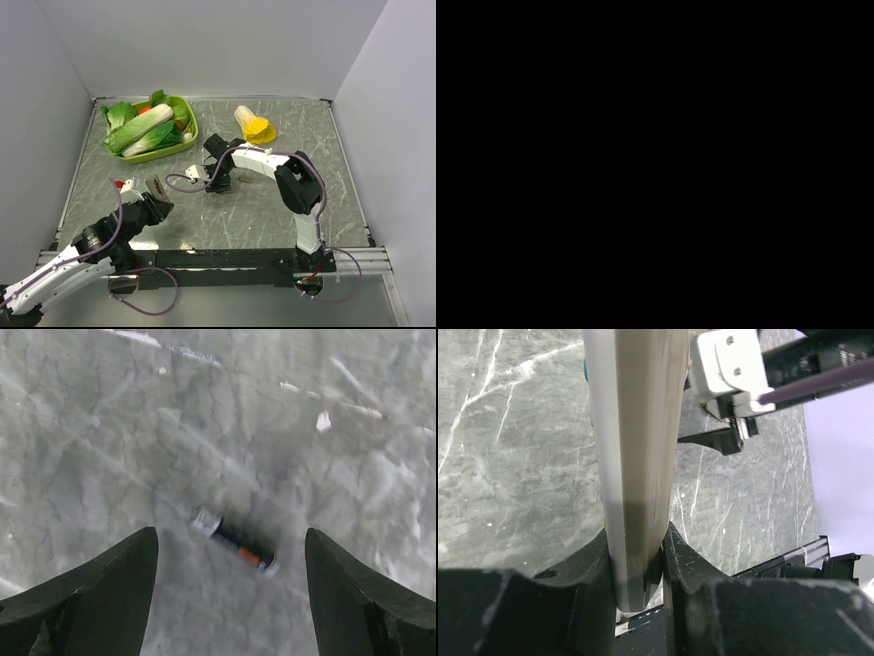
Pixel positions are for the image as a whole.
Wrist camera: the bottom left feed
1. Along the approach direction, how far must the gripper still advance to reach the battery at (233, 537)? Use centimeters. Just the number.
1.2
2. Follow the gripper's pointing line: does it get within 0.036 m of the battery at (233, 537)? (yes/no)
yes
